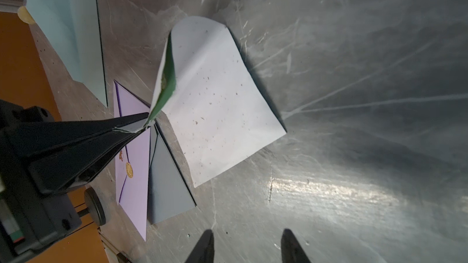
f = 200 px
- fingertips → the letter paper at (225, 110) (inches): 3.9
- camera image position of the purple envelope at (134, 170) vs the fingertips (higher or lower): higher
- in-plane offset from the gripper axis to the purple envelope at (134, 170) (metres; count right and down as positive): (-0.174, 0.098)
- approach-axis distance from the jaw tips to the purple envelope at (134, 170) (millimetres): 176
